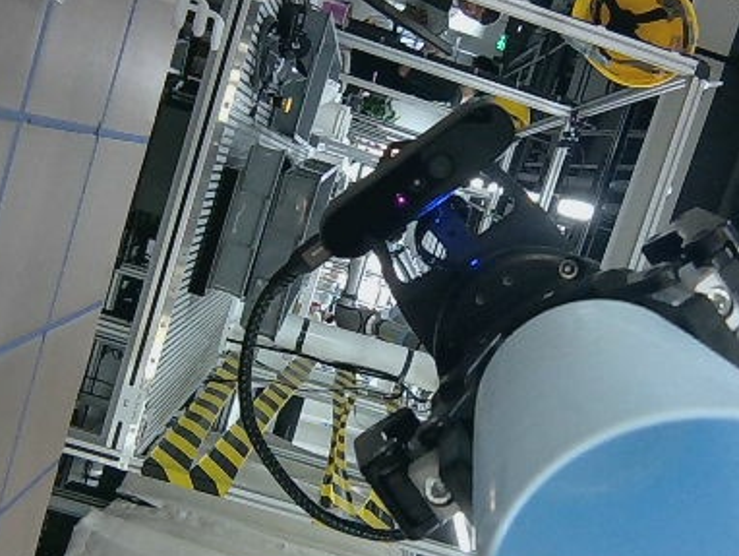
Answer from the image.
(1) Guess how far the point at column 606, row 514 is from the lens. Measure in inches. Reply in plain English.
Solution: From the lens, the point at column 606, row 514 is about 9.4 inches away.
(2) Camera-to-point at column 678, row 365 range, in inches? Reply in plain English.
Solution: The estimated depth of the point at column 678, row 365 from the camera is 7.3 inches.
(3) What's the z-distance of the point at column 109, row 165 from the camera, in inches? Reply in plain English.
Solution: From where the picture was taken, the point at column 109, row 165 is about 44.3 inches away.
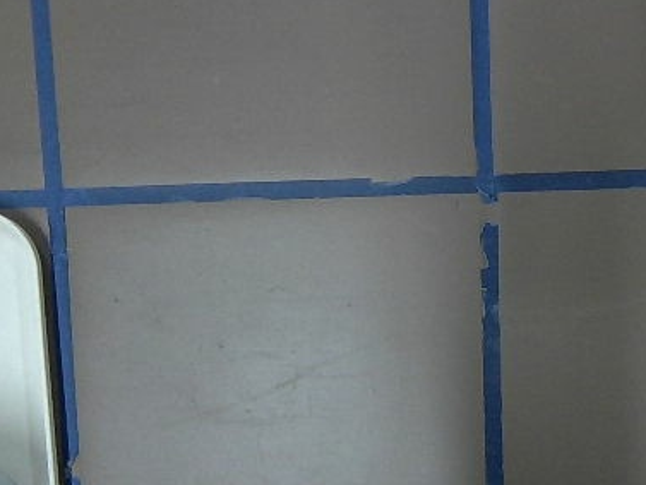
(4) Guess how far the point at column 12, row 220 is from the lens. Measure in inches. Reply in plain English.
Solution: From the lens, the point at column 12, row 220 is about 18.4 inches away.
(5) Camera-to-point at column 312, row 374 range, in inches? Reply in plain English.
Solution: The estimated depth of the point at column 312, row 374 from the camera is 17.7 inches.
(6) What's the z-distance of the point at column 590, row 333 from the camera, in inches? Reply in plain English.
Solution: From where the picture was taken, the point at column 590, row 333 is about 16.8 inches away.
